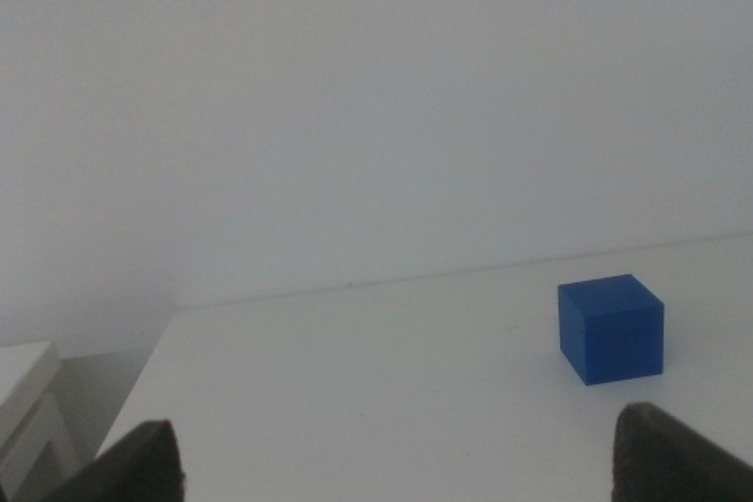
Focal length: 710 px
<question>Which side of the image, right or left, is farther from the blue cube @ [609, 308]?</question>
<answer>left</answer>
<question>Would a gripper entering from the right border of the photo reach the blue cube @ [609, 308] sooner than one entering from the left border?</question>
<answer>yes</answer>
